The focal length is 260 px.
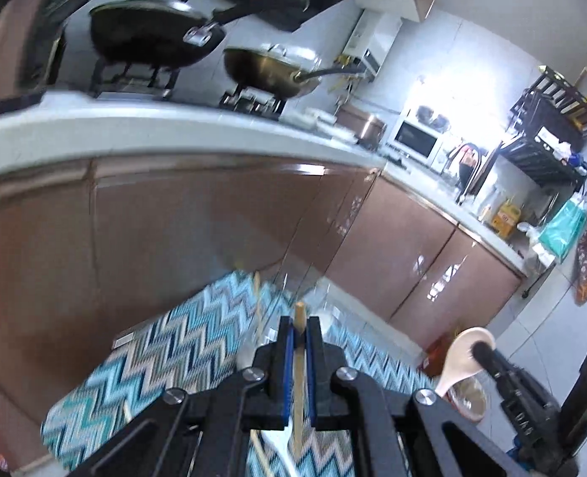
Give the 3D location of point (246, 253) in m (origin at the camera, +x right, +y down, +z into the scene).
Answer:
(-0.112, 0.035, 0.600)

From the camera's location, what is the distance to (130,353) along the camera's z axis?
0.32 metres

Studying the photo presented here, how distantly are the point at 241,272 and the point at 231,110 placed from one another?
14.39 inches

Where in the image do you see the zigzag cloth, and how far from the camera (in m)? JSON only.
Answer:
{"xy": [178, 351], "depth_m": 0.368}

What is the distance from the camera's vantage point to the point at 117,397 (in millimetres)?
250

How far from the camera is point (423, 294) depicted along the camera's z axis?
1153mm

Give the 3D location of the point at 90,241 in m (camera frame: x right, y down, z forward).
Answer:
(-0.251, -0.001, 0.247)

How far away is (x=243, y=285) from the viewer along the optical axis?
1.871 feet

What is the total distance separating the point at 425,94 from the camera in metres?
1.38

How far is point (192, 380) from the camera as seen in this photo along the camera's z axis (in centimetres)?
33.6

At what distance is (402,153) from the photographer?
1.54 m

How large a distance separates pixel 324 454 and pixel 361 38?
5.744ft

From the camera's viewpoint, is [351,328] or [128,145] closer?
[128,145]

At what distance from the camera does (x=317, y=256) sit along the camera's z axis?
1.12 meters

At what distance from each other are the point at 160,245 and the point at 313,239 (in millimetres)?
646

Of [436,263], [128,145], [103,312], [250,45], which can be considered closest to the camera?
[128,145]

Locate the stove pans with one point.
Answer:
[148, 36]

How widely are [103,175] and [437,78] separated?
1887mm

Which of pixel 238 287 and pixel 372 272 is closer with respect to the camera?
pixel 238 287
